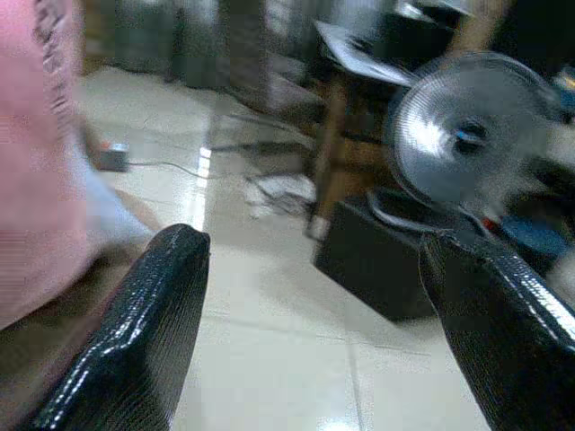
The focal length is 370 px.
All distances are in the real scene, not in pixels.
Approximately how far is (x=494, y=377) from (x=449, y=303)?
1.9cm

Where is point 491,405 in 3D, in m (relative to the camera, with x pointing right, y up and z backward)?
(0.041, -0.038, -0.073)

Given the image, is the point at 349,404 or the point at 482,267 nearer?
the point at 482,267

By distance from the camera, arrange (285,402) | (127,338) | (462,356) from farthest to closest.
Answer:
(285,402) → (462,356) → (127,338)

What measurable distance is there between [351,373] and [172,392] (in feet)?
3.403

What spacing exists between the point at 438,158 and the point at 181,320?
108.9 cm

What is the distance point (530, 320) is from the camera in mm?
63

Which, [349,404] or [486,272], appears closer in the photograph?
[486,272]

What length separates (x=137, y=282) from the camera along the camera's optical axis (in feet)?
0.223

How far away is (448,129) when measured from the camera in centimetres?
102.7

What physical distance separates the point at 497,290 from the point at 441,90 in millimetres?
1073

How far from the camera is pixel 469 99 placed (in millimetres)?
996

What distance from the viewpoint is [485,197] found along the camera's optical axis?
1.061 meters

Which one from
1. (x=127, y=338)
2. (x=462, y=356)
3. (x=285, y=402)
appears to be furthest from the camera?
(x=285, y=402)

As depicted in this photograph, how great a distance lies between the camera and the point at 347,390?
96.7 centimetres

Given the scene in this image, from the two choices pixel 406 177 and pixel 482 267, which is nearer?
pixel 482 267

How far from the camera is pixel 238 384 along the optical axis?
922 mm

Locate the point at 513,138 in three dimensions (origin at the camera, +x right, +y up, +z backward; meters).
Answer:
(0.622, 0.205, -0.995)

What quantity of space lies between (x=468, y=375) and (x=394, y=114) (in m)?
1.053

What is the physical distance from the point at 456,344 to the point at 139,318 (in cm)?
7.0

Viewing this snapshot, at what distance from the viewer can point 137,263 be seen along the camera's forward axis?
0.242 ft

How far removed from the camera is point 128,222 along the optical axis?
1.998 feet

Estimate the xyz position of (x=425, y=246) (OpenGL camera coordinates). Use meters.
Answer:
(0.038, -0.009, -0.100)
